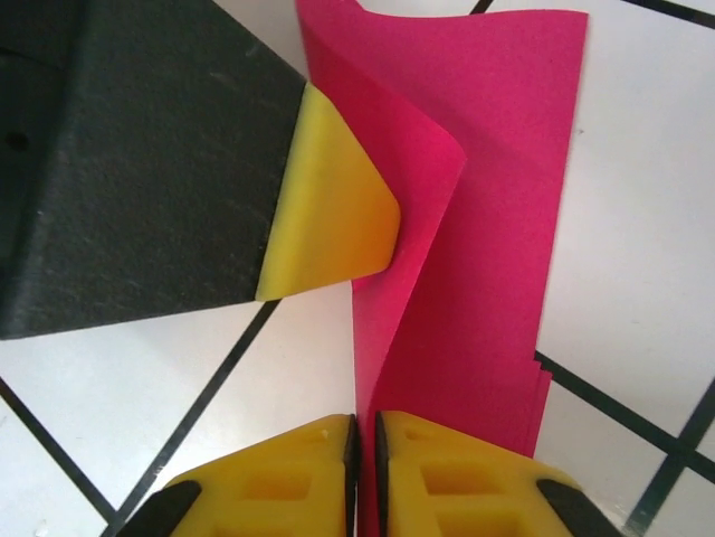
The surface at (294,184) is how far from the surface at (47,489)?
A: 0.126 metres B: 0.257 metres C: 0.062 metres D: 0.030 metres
A: 0.126 metres
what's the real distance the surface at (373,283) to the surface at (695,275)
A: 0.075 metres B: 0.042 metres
A: 0.075 metres
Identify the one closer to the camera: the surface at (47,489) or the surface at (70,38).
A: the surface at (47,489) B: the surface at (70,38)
B: the surface at (70,38)
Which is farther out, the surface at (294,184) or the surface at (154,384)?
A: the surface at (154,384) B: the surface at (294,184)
A: the surface at (154,384)
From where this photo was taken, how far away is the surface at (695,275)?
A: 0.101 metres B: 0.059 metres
A: 0.101 metres
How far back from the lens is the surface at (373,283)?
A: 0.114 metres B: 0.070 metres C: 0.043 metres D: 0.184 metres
A: 0.114 metres
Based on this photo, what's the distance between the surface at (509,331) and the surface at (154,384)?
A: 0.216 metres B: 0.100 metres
B: 0.100 metres
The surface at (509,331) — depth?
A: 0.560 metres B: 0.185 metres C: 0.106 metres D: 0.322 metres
C: 0.106 metres
